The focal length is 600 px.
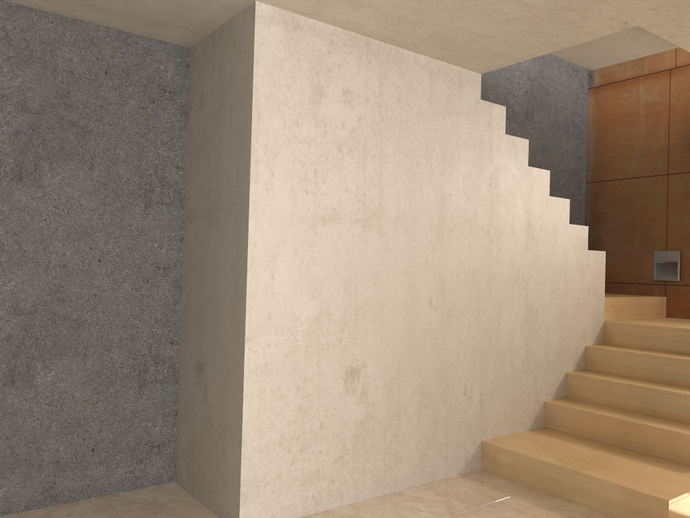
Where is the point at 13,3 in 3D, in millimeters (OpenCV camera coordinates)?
(-1619, -1250, 2921)

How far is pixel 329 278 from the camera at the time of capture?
3083 mm

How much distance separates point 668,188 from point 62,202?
4.84 m

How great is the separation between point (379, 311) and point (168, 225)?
1286 mm

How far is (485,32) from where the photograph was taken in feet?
10.2

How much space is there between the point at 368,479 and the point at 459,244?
147 cm

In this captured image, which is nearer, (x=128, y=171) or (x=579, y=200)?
(x=128, y=171)

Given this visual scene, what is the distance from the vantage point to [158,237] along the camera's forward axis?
11.0ft

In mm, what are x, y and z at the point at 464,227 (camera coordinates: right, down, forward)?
(739, -193, 3690)

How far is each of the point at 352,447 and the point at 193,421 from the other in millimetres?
875

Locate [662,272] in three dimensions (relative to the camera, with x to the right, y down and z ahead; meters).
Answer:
(2.81, 0.12, 5.29)

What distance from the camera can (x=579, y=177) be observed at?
584 centimetres

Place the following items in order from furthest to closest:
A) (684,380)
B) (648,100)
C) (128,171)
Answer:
1. (648,100)
2. (684,380)
3. (128,171)

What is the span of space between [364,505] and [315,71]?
7.45 ft

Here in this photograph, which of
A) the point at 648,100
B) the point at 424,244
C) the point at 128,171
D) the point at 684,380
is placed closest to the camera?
the point at 128,171

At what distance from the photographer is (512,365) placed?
398cm

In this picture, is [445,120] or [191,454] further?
[445,120]

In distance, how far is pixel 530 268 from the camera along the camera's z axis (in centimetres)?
409

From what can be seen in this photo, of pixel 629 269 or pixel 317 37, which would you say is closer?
pixel 317 37

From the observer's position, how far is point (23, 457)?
2.96m

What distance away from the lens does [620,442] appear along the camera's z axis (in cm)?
375

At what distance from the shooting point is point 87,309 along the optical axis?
3133mm

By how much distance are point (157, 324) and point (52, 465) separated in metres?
0.87
